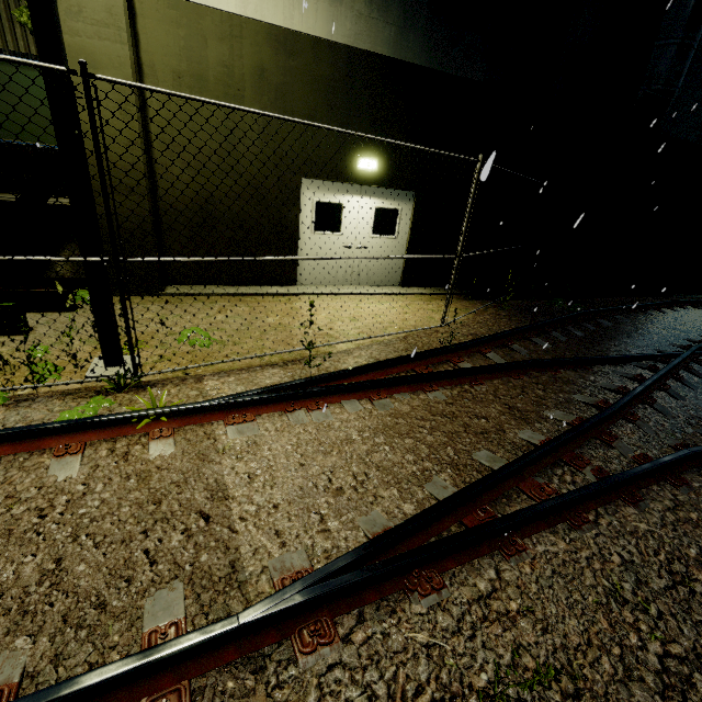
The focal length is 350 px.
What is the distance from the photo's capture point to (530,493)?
3066 mm

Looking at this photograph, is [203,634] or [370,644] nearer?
[203,634]

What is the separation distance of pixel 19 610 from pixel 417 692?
221 cm

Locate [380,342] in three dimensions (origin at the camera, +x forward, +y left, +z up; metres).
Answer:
(6.18, -0.51, 0.14)

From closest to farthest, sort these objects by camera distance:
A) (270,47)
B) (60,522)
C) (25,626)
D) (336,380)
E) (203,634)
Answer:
(203,634)
(25,626)
(60,522)
(336,380)
(270,47)

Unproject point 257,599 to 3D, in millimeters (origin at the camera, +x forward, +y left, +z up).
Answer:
(2102, 562, -1488)

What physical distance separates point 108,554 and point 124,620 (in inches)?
19.2

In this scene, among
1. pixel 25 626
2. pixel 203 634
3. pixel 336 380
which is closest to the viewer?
pixel 203 634

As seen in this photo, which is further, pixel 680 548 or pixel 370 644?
pixel 680 548

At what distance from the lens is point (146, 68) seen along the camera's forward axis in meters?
6.21

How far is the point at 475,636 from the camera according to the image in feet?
6.77

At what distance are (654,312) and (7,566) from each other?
13442mm

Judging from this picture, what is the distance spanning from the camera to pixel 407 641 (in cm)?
199

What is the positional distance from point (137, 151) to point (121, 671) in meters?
7.39

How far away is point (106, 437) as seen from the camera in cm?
316

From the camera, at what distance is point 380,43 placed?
24.0ft

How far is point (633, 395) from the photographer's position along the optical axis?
4520 millimetres

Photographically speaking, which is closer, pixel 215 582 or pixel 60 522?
pixel 215 582

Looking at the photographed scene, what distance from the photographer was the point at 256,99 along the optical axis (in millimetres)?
6961

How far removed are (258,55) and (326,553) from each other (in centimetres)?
837

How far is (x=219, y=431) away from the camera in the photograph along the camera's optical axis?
3.44 m

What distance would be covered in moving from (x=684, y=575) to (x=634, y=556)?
1.15 feet

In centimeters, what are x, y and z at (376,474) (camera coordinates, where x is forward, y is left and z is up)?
(316, -23, -111)
